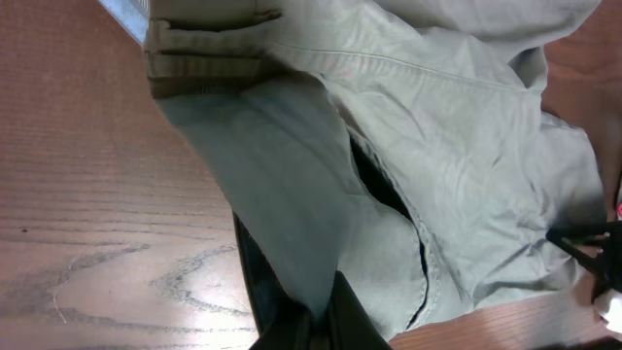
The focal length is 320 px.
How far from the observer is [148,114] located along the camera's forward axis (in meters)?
0.23

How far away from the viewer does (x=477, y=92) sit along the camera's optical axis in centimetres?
33.5

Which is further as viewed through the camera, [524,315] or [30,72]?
[524,315]

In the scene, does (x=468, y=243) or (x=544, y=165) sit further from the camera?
(x=544, y=165)

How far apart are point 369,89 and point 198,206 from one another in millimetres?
181

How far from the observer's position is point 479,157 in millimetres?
354

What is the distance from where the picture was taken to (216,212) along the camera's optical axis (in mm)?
257

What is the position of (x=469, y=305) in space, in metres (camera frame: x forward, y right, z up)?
(0.373, 0.187, -0.155)

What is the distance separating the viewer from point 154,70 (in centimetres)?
21.7

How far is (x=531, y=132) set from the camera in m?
0.38

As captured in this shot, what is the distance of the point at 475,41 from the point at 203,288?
0.35 m

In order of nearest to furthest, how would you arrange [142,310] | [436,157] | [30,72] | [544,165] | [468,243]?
1. [30,72]
2. [142,310]
3. [436,157]
4. [468,243]
5. [544,165]

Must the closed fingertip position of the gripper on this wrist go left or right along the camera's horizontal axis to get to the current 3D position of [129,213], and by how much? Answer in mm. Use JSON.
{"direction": "left", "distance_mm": 136}

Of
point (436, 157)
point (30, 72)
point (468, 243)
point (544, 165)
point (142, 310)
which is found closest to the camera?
point (30, 72)

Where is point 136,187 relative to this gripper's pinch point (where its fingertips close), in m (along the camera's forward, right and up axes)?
(0.139, -0.131, 0.025)

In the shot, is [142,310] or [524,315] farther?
[524,315]

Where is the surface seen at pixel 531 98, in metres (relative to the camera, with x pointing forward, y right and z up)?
(0.363, 0.253, 0.090)

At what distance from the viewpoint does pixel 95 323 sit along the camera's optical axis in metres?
0.23

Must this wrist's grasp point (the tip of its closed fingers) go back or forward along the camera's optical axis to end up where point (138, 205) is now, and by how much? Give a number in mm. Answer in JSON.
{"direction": "forward", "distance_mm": 140}

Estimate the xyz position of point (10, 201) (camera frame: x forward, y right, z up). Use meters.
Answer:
(0.207, -0.201, -0.017)

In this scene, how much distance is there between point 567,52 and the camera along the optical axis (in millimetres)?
393

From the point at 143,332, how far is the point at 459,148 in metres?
0.34

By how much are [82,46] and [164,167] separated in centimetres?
9.7

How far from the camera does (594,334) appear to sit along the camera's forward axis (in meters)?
0.48

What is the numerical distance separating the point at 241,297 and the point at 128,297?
0.285ft

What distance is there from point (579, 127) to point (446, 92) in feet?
0.80

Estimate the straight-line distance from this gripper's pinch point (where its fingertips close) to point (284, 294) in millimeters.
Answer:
19
